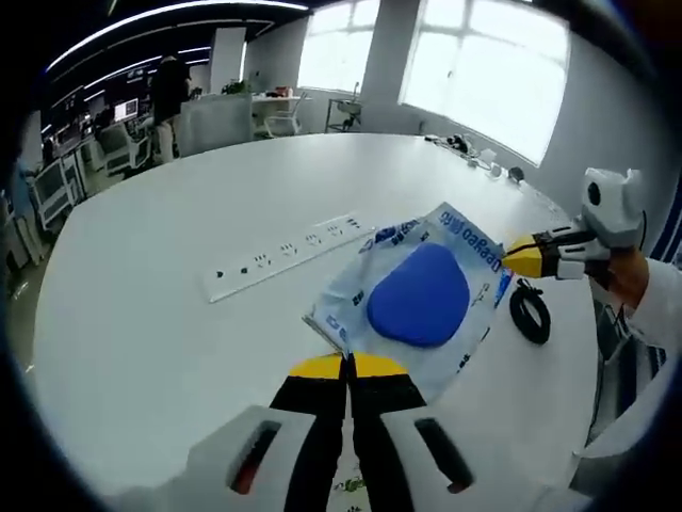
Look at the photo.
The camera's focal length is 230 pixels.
the point at (433, 130) camera depth:
2103 millimeters.
closer to camera (the point at (283, 346) vs the point at (377, 288)):
The point at (377, 288).
Euclidean distance the point at (388, 372) to the point at (198, 286):
252 millimeters.
the point at (346, 159) camera range:
638 millimeters.
the point at (212, 392) distance from viewpoint:
152 millimeters.
